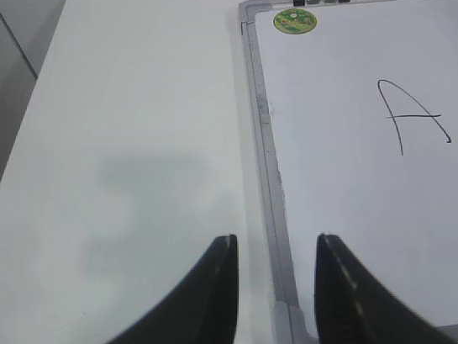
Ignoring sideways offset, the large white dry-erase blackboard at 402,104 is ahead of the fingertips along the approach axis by 31.8 cm.
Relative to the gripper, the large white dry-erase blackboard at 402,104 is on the right.
